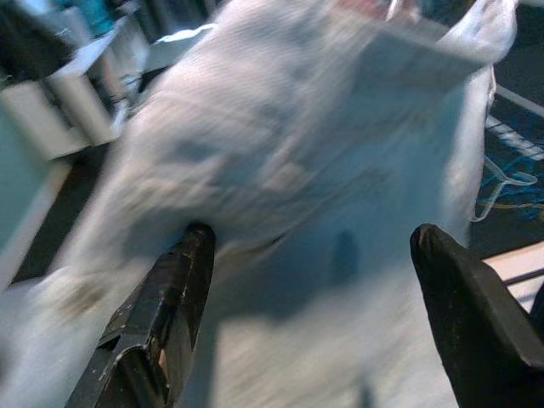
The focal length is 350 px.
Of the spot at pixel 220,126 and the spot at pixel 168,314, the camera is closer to the spot at pixel 168,314.
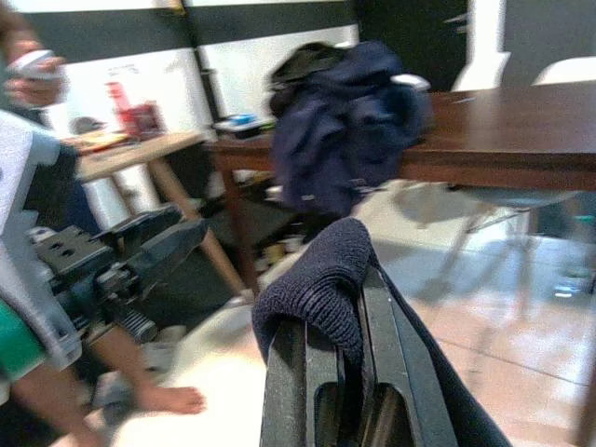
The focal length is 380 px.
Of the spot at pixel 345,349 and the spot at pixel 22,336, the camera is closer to the spot at pixel 345,349.
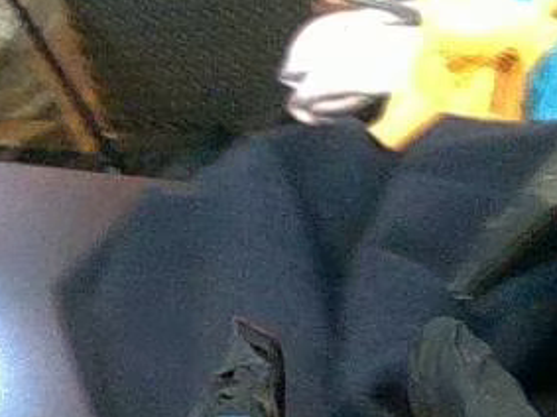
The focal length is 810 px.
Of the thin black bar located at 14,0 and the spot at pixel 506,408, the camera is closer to the spot at pixel 506,408.
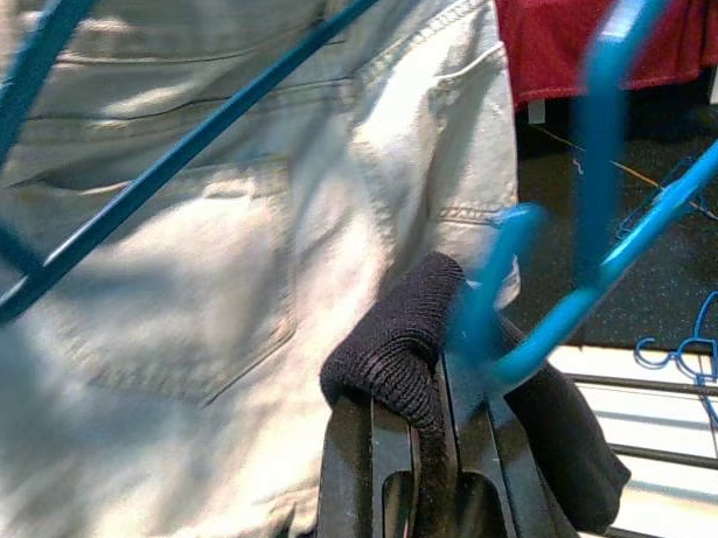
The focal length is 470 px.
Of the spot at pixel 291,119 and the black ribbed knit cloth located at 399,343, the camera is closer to the black ribbed knit cloth located at 399,343.
